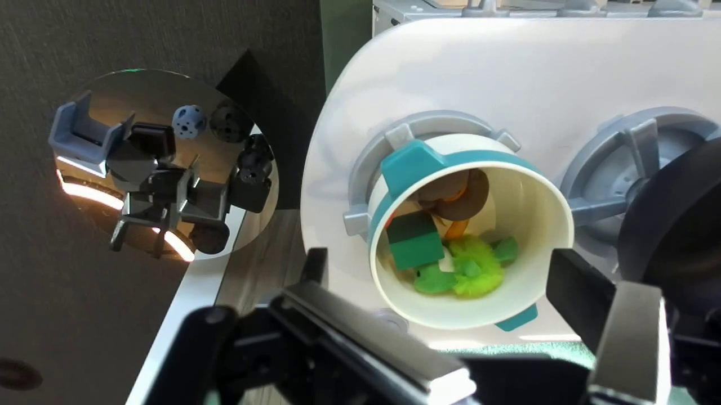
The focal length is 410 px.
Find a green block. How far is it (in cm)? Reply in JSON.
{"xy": [414, 238], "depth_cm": 27.6}
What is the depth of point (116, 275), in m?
1.456
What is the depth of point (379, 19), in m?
0.548
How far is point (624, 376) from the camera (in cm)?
7.6
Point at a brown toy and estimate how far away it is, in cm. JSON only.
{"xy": [452, 197], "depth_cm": 26.5}
